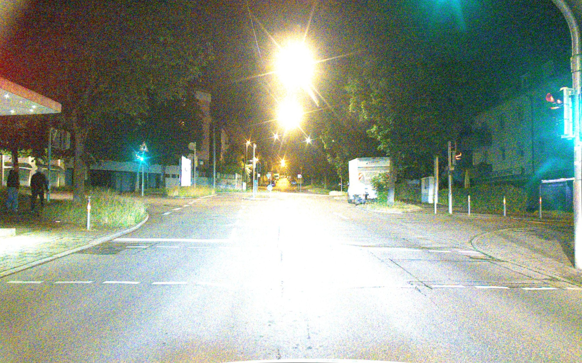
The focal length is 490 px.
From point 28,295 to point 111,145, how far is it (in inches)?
1547

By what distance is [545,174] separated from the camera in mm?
34285

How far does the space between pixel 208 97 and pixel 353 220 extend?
56.5 metres

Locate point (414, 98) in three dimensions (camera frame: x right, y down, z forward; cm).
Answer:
(619, -398, 2556)

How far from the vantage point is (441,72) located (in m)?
24.5

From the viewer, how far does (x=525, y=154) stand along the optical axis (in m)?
38.0

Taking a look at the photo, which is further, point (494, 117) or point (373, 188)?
point (494, 117)

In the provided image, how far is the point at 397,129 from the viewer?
26273 millimetres

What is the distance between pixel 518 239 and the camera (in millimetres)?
12973

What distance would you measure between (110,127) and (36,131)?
22.8ft

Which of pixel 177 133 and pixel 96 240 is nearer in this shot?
pixel 96 240

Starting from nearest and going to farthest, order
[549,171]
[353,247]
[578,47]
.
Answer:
[578,47], [353,247], [549,171]

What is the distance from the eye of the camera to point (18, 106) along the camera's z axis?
1095 centimetres

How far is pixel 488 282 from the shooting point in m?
7.73

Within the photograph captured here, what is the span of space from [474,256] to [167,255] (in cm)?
662

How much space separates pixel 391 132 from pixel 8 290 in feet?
72.7

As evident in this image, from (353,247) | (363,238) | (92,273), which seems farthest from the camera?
(363,238)

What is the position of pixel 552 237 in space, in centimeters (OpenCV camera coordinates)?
(684, 151, 1305)

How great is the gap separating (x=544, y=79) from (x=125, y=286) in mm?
36664

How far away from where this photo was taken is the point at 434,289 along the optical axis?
7.12 metres

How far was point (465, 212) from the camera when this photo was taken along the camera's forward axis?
23.8m

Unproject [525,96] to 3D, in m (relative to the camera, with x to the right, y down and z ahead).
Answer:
(17.82, -6.09, 38.00)

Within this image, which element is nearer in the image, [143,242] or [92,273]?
[92,273]
